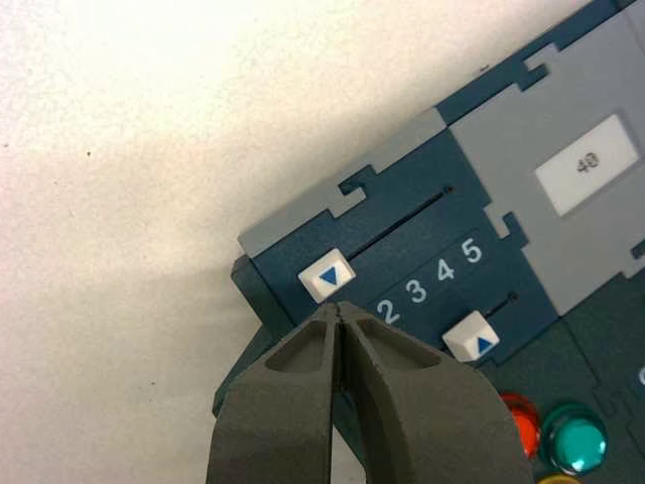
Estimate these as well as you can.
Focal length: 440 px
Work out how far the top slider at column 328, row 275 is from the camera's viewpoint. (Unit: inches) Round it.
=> 7
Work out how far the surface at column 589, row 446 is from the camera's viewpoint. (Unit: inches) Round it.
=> 8
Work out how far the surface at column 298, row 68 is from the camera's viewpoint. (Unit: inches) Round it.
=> 10
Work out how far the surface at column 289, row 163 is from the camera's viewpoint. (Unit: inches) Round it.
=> 10
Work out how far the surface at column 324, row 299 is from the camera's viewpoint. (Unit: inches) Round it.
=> 7
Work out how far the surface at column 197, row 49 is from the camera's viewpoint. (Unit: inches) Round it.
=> 10
